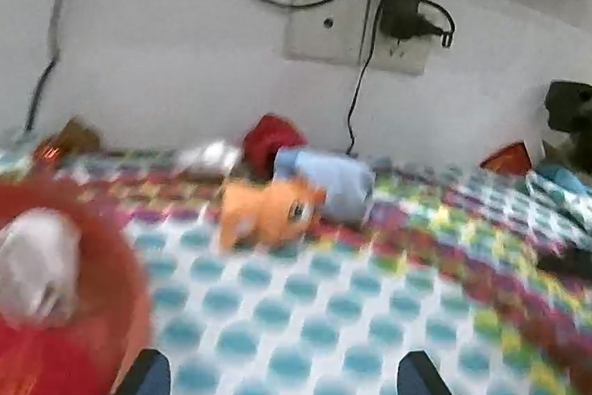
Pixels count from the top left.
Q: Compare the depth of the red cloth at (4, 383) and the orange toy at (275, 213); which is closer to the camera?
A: The red cloth
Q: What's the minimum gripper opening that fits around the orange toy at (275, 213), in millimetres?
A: 48 mm
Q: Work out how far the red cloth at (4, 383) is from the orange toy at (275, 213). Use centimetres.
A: 21.5 cm
